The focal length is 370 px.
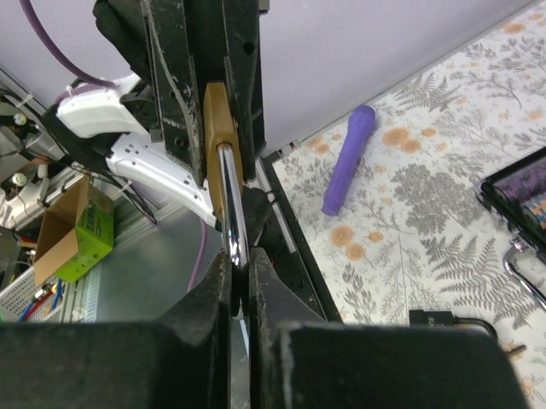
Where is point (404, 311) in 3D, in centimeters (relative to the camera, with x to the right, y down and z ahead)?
(17.1, 14.0, 49.3)

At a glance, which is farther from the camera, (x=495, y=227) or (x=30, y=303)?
(x=30, y=303)

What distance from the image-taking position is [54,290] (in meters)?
1.06

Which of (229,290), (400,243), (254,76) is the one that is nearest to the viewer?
(229,290)

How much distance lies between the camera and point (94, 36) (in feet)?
2.06

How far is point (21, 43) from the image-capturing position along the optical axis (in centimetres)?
60.3

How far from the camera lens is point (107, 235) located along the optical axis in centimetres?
88.5

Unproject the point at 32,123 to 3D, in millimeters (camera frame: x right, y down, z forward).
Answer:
(-473, -161, 688)

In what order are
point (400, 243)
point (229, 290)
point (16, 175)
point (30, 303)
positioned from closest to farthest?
point (229, 290) → point (400, 243) → point (30, 303) → point (16, 175)

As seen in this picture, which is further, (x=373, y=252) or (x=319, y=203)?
(x=319, y=203)

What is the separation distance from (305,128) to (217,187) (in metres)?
0.74

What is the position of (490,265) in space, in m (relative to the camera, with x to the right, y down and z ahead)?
(0.271, 0.077, 0.482)

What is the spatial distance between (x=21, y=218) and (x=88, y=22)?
93.4 centimetres

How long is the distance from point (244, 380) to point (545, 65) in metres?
0.74

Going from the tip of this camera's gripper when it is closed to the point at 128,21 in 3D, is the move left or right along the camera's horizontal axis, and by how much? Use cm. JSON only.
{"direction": "left", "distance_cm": 9.9}

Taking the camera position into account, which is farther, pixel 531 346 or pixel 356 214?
pixel 356 214

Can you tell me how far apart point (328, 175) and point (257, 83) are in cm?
49.2

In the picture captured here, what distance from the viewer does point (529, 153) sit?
55.1cm

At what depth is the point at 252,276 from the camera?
0.11 m

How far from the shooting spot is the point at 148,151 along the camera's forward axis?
0.54 metres

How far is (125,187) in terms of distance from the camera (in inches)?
31.95

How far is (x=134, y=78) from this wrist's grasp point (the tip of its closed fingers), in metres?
0.32

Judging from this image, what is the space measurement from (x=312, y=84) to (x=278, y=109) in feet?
0.29

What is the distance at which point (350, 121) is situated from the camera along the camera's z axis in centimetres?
70.7

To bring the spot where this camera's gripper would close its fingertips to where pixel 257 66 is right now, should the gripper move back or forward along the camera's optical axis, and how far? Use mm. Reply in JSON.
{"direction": "forward", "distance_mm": 73}

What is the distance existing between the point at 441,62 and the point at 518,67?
0.469 ft

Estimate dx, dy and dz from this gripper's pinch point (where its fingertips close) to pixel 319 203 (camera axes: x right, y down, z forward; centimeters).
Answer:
(9.5, -2.2, 52.7)
